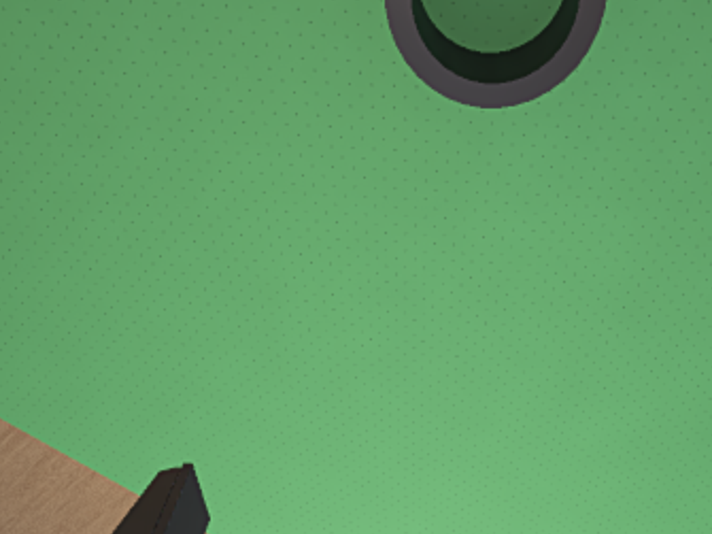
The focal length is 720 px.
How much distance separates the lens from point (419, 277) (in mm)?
481

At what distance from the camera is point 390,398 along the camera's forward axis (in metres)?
0.543

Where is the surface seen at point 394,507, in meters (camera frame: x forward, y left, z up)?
(0.612, -0.033, -0.210)

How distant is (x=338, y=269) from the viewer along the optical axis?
1.592ft

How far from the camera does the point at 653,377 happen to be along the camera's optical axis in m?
0.501

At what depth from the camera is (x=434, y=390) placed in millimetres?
533

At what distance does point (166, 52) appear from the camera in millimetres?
424

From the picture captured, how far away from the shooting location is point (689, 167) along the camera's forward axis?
415 mm

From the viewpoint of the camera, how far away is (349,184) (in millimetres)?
451

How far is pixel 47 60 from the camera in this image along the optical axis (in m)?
0.437
